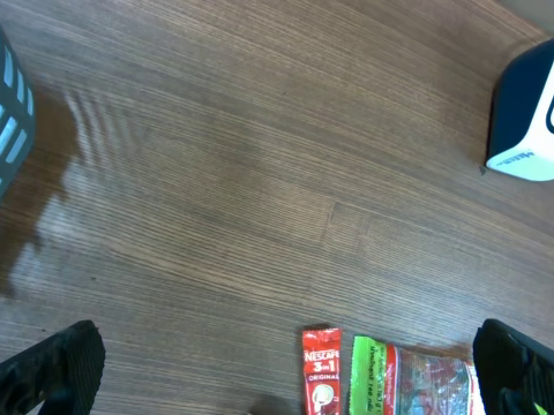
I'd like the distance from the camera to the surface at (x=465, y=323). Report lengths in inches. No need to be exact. 14 inches
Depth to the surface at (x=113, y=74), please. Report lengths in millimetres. 293 millimetres
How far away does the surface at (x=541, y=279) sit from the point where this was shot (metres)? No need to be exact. 0.39 metres
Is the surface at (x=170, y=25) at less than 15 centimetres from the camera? nope
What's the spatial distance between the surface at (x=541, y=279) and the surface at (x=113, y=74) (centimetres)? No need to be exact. 46 centimetres
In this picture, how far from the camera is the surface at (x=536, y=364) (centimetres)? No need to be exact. 7 centimetres
